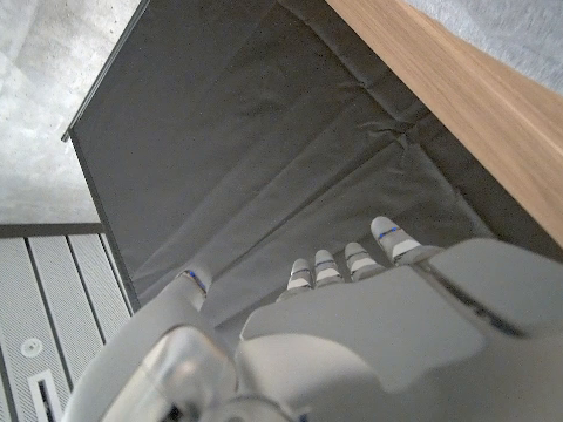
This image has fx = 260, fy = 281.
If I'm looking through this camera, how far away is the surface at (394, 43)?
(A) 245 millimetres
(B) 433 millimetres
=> B
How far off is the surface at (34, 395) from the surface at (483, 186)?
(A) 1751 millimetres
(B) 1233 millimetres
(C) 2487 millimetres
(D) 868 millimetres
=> A
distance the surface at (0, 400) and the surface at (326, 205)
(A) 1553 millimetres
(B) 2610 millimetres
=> A
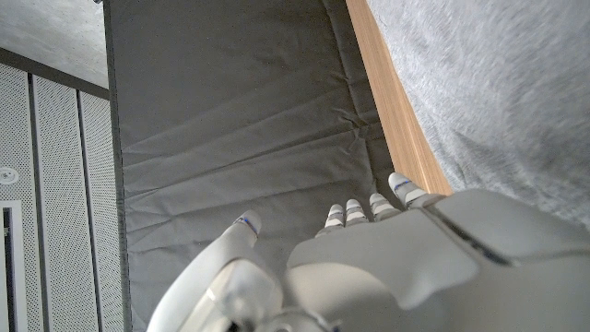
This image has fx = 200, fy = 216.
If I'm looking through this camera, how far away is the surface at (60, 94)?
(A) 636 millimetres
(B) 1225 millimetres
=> B
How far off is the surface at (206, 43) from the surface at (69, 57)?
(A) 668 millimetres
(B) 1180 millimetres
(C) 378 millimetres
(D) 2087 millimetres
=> B
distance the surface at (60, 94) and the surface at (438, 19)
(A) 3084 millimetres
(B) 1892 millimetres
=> B
